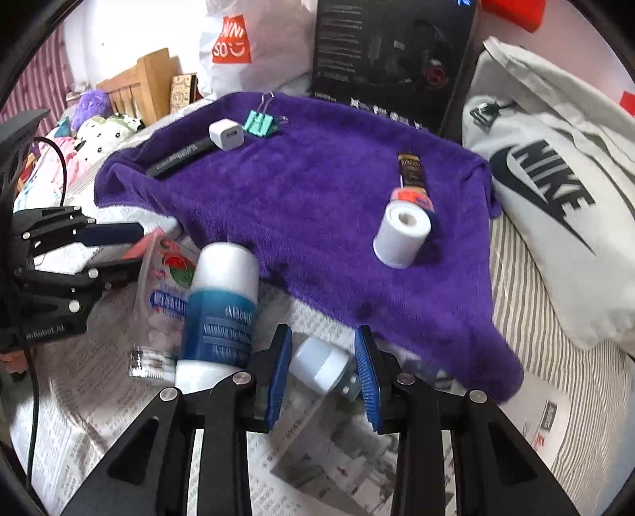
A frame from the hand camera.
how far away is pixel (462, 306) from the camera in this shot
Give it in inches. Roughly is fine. 4 inches.
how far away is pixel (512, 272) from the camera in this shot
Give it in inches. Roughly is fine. 7 inches.
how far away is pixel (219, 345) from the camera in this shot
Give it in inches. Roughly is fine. 4 inches.
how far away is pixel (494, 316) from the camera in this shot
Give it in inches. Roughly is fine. 6 inches.
